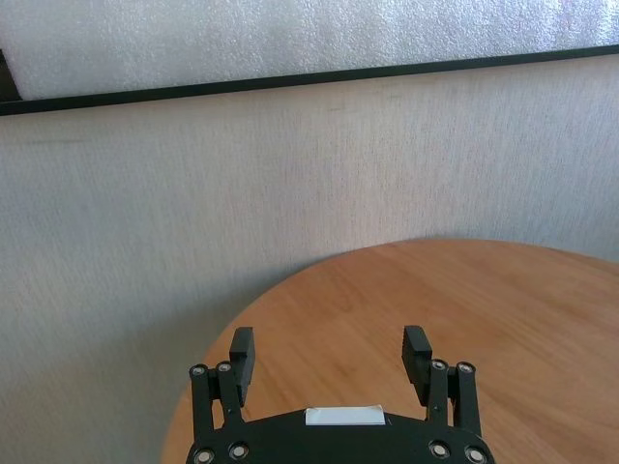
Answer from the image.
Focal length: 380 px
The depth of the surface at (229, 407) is 12.6 cm.
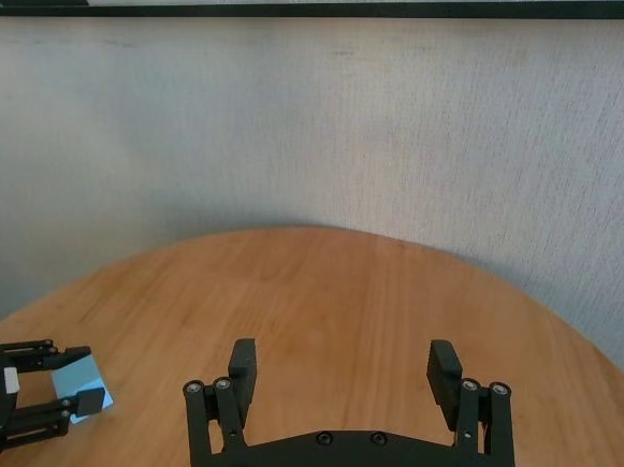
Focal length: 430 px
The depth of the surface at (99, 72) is 58.3 cm.
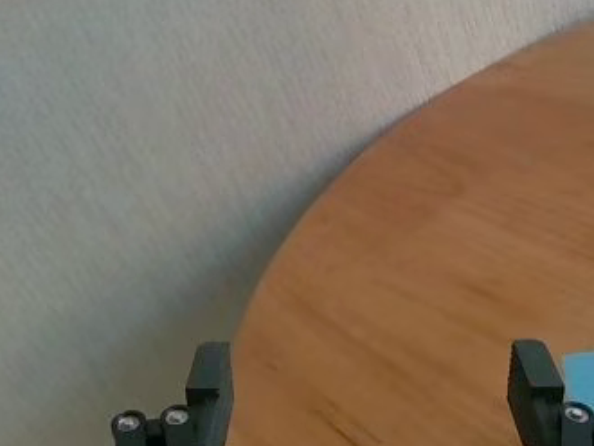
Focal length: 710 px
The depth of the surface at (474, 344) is 34.1 cm.
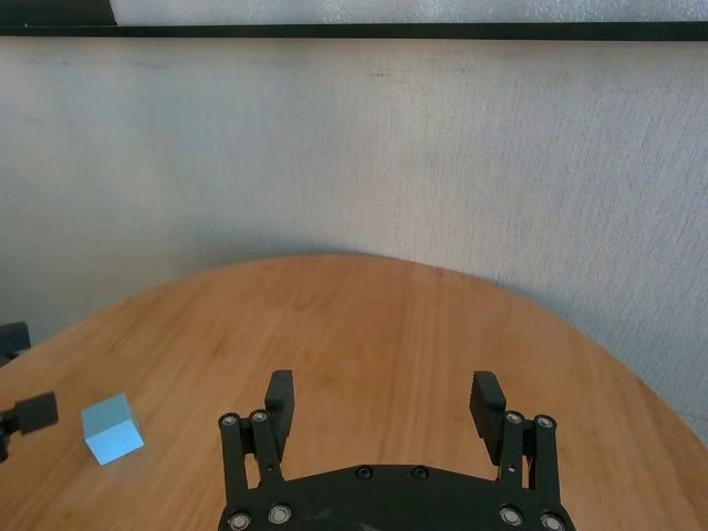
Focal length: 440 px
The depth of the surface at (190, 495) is 28.8 cm.
